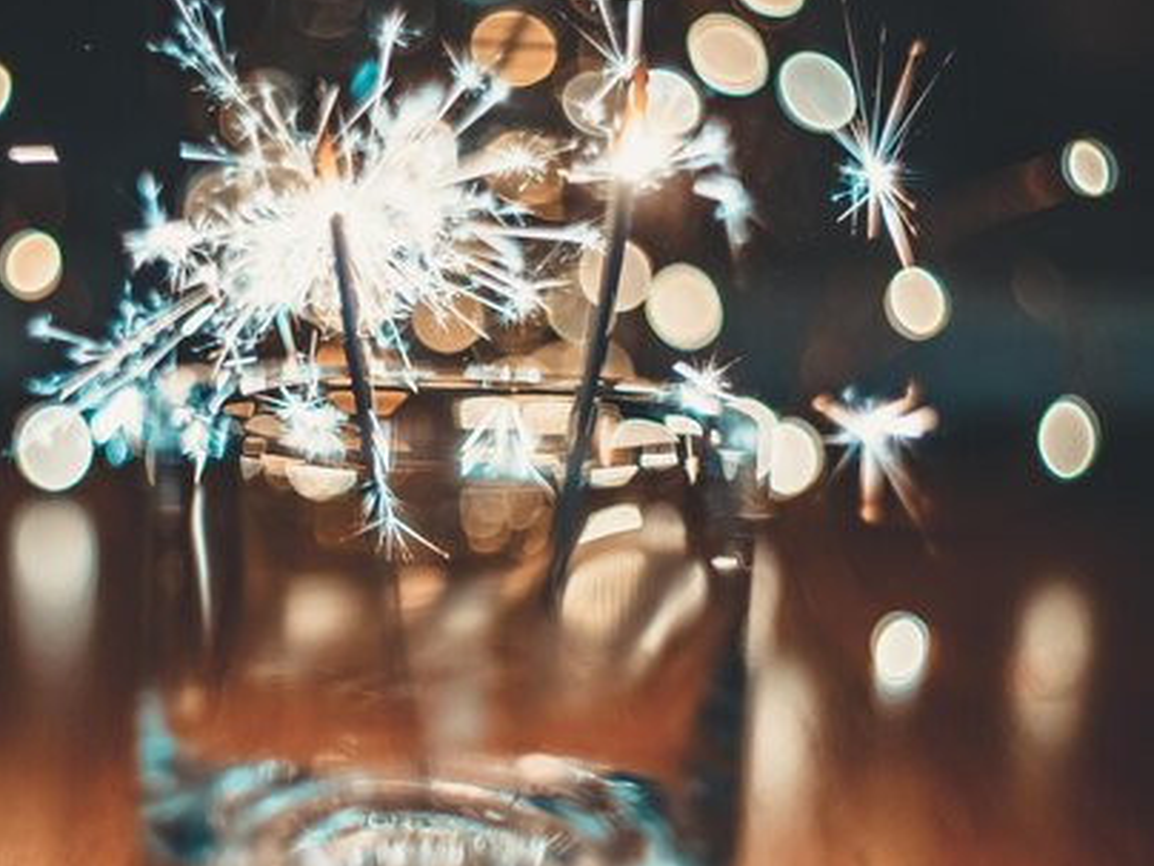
Check the length of the glass rim at column 458, row 384. Report lengths in millimeters. A rough figure will do.
About 82 mm

If I'm looking through this camera, how far away is the clear glass tumbler at column 444, row 770 in millimeters? A rough figure will do.
About 401 mm

